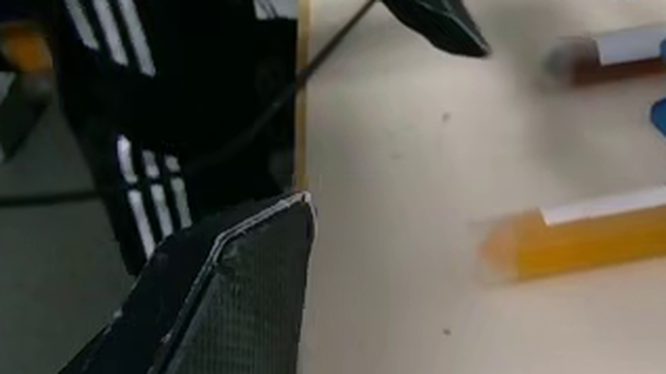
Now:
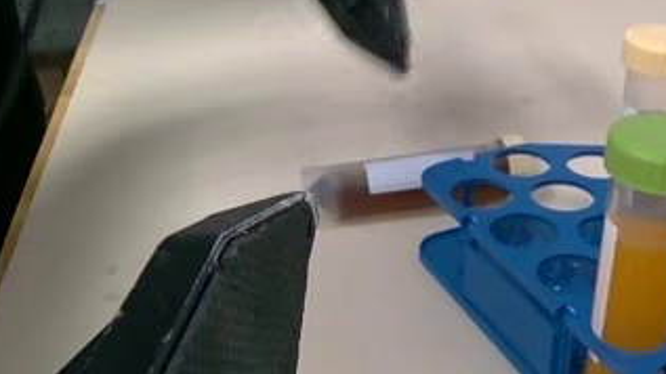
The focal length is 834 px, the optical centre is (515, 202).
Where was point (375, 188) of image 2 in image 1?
[605, 59]
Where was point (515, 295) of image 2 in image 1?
out of view
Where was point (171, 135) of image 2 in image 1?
hidden
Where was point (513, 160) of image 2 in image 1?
out of view
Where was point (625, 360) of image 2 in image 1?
out of view
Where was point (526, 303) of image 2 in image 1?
out of view
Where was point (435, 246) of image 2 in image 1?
out of view
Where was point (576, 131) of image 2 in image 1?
out of view
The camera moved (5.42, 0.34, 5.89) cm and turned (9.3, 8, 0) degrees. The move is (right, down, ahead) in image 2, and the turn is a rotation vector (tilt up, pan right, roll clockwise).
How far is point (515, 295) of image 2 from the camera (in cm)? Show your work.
Match in image 1: out of view, so can't triangulate
Estimated depth: about 31.6 cm
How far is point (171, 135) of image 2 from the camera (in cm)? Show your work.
Match in image 1: hidden, so can't triangulate
Estimated depth: about 48.7 cm
